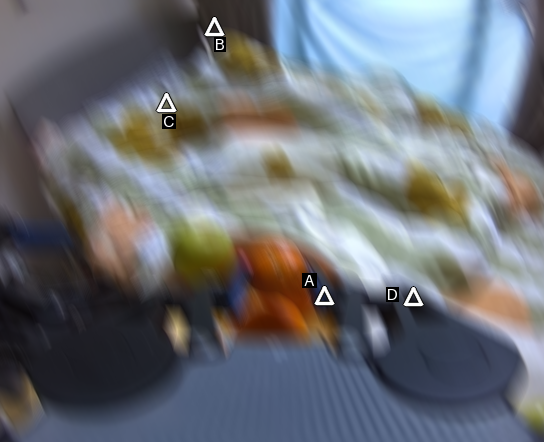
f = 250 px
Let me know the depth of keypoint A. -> Keypoint A sits about 9.7 cm away.
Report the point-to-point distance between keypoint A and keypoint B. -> Close to 146.1 cm.
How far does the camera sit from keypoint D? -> Around 7.7 cm.
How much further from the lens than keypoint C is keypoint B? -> by 31.7 cm
